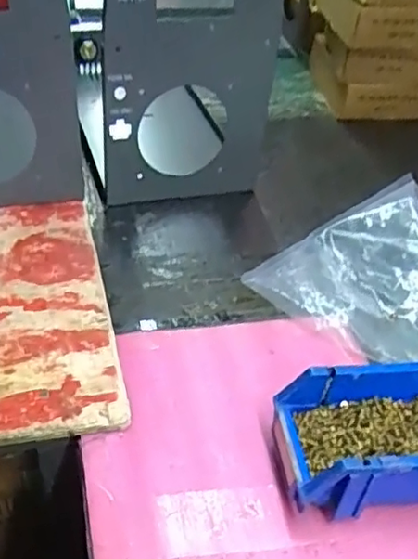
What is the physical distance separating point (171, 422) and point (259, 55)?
456 millimetres

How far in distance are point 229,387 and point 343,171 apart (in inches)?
20.70

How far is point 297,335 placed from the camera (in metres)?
0.626

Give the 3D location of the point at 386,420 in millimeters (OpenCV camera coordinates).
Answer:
(142, 116, 501)

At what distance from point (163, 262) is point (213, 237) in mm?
100

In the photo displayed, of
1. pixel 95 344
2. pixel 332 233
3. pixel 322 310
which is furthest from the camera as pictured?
pixel 332 233

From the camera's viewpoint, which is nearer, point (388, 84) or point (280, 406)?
point (280, 406)

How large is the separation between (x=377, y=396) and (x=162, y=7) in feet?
1.487

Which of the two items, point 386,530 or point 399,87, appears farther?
point 399,87

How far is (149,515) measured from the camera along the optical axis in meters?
0.452

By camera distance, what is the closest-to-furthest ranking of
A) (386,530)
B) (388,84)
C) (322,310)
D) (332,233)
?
(386,530) < (322,310) < (332,233) < (388,84)

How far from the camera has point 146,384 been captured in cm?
55.4

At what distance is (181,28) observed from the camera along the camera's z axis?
71.1 centimetres

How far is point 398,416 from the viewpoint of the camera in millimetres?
506

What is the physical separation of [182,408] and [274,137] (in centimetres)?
59.0

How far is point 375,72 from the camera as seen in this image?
105.1 centimetres

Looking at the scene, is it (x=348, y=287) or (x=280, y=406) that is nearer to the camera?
(x=280, y=406)

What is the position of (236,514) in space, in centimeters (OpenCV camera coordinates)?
(2.1, 18.4, 46.0)

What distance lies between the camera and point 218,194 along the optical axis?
84.9 cm

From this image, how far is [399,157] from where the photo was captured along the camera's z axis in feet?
3.349

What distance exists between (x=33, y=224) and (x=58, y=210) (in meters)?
0.038

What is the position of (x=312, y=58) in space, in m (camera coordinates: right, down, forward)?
(0.187, -0.403, 1.243)

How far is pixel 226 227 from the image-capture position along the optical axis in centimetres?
82.7
